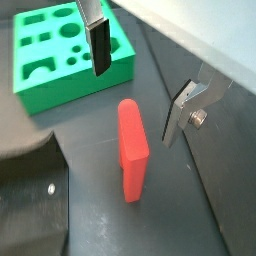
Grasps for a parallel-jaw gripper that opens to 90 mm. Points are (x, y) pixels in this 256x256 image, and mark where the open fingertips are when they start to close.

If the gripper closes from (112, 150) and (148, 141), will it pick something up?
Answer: Yes

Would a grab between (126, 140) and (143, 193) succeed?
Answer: No

